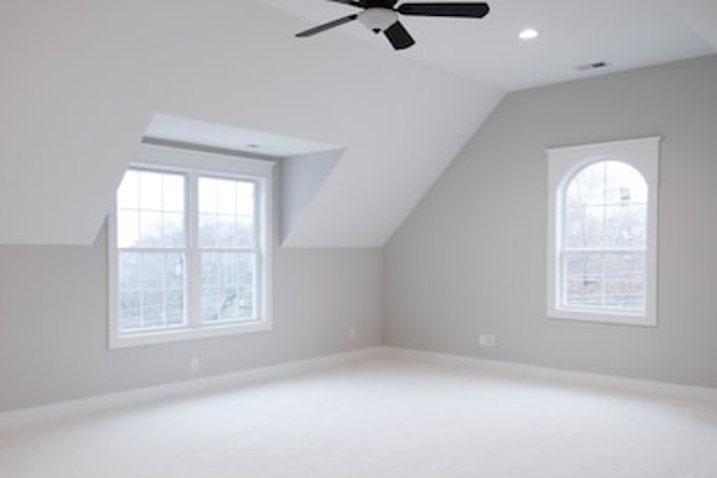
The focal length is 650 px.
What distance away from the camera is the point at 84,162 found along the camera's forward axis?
444cm

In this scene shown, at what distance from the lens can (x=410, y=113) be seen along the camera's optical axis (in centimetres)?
626

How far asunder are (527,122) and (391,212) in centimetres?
169

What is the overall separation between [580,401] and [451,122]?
2.94 m

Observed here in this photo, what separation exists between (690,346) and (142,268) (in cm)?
478

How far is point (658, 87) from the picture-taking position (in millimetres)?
6127

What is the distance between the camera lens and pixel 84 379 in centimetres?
492

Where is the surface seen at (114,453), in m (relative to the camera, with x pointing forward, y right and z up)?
(3.92, -1.55, -1.36)

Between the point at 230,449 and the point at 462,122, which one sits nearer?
the point at 230,449

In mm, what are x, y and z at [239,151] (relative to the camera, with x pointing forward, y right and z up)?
(6301, -1168, 853)

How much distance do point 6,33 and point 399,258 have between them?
5.20 meters

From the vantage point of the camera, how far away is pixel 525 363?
22.4ft

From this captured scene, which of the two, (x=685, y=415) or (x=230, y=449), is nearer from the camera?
(x=230, y=449)

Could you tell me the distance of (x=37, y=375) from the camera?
461 cm

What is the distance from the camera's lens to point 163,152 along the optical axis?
18.3 feet

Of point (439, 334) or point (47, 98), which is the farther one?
point (439, 334)

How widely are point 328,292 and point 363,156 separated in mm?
1701

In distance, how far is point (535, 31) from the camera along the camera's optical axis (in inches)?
199

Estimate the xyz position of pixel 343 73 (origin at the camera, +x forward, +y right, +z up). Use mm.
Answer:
(5289, -140, 1316)

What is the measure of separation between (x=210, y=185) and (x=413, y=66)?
2150mm

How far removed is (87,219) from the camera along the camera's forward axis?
4.82 m

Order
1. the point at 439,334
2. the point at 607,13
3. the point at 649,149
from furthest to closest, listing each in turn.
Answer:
1. the point at 439,334
2. the point at 649,149
3. the point at 607,13

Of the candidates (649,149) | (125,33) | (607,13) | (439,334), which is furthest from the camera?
(439,334)
